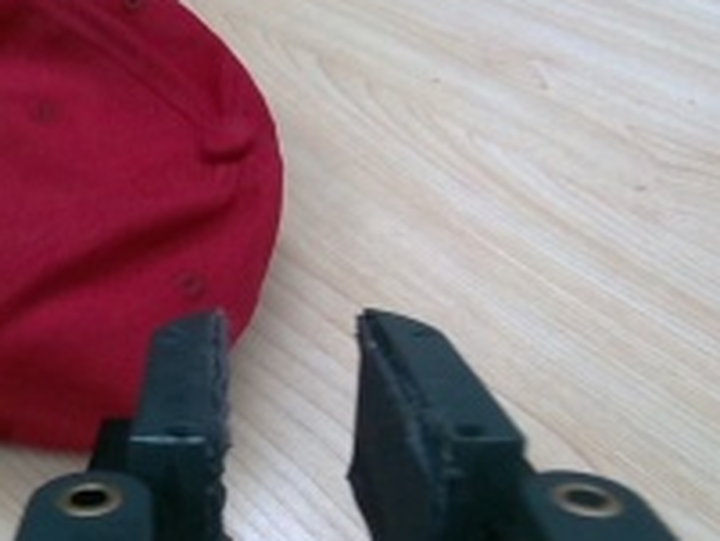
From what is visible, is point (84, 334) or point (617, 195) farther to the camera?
point (617, 195)

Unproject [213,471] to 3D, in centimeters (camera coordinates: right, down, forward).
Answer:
(-1.4, 1.9, 7.3)

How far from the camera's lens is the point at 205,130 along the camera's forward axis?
0.238 metres

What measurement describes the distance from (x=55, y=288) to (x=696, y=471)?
0.173 m

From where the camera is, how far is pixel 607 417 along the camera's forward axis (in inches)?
8.97

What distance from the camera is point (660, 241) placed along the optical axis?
0.283 metres

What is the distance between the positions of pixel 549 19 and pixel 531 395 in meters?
0.226

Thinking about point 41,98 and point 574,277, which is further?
point 574,277

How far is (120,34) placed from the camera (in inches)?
9.63

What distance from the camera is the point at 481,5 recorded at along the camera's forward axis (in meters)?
0.401

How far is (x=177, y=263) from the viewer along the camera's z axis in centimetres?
20.7

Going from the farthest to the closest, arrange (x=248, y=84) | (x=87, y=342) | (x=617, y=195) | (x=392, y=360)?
1. (x=617, y=195)
2. (x=248, y=84)
3. (x=87, y=342)
4. (x=392, y=360)

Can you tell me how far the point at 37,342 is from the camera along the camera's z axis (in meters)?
0.181

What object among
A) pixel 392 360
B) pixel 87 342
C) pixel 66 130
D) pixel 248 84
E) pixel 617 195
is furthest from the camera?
pixel 617 195

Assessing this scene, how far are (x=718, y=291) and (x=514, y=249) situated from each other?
2.47 inches

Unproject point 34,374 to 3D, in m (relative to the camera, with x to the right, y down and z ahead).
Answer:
(-0.080, 0.026, 0.182)

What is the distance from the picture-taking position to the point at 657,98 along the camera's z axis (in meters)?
0.347

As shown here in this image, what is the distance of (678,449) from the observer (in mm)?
222

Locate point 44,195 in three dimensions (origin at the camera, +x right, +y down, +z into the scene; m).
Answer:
(-0.086, -0.021, 0.205)

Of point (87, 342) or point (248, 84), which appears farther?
point (248, 84)

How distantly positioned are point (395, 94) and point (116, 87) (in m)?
0.137

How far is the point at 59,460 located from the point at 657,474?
15.9 cm

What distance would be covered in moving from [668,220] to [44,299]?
8.35 inches
